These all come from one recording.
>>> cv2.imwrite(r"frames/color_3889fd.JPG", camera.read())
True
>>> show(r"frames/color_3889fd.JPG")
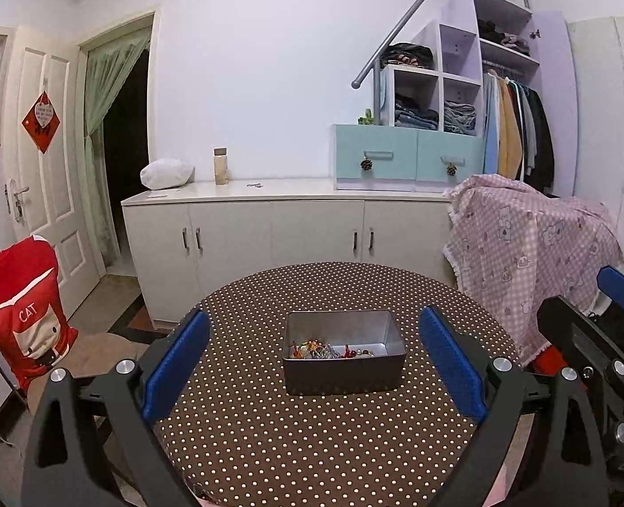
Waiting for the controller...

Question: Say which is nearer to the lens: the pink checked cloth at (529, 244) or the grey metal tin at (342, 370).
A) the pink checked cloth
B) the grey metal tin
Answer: B)

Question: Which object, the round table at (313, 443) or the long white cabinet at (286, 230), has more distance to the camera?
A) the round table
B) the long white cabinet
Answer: B)

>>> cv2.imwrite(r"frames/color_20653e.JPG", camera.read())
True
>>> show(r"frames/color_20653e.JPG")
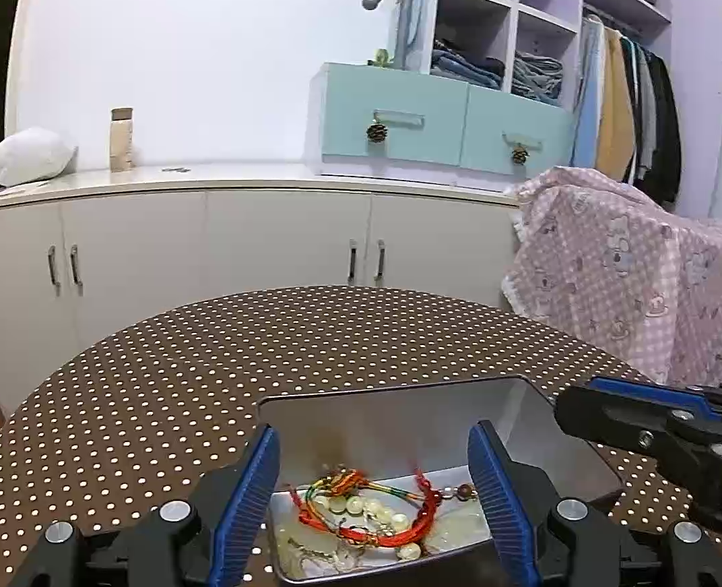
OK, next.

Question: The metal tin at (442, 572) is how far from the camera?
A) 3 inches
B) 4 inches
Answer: B)

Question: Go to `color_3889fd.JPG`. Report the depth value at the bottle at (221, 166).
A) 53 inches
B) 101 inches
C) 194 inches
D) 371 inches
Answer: A)

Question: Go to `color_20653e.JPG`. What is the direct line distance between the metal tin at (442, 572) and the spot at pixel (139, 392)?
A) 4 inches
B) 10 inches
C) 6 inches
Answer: B)

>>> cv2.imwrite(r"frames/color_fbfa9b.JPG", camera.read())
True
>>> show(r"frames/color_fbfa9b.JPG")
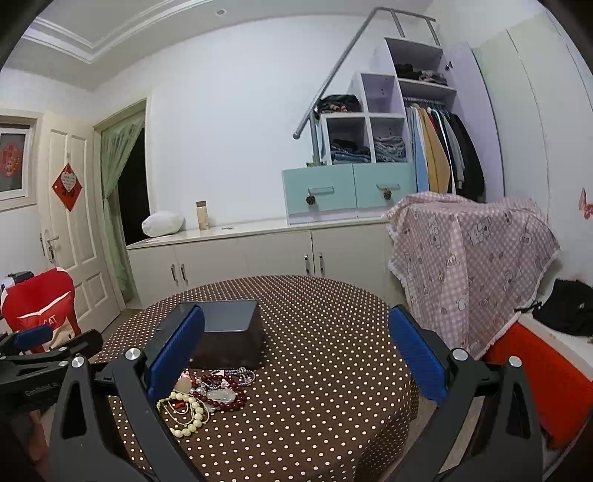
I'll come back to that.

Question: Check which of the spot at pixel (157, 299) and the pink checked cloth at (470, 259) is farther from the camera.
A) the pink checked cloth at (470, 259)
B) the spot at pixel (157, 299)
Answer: B)

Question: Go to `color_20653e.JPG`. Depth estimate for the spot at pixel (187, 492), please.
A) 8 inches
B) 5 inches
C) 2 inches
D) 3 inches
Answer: A)

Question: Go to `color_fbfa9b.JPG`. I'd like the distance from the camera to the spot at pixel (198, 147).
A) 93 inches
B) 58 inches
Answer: B)

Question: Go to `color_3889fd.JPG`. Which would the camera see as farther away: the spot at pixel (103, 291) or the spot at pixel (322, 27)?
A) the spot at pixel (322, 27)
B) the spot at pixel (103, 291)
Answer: B)

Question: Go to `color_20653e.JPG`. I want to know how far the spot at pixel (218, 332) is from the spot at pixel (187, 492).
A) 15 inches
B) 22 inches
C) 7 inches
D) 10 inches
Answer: C)

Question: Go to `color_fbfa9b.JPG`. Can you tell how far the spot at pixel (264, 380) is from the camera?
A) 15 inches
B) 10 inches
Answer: B)

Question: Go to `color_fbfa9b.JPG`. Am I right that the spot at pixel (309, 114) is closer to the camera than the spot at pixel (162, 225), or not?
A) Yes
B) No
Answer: A)

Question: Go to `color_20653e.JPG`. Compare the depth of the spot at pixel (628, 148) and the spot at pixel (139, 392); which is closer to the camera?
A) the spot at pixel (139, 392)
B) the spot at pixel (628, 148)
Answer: A)

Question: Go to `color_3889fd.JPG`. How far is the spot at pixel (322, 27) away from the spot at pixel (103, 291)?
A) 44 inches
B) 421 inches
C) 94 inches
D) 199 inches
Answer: C)

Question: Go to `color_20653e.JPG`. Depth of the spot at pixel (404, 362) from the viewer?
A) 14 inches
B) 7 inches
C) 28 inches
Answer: A)

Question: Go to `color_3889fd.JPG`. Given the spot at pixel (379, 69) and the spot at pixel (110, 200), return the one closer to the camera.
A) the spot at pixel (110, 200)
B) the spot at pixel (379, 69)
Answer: B)

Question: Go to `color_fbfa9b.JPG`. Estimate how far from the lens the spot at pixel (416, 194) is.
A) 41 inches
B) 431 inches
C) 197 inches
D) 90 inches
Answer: A)

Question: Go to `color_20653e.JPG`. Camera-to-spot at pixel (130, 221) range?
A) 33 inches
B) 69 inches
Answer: A)

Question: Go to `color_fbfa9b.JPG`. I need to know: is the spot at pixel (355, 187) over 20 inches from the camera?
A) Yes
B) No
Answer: A)

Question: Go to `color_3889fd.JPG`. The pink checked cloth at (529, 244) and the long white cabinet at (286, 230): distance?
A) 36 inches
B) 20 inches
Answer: A)

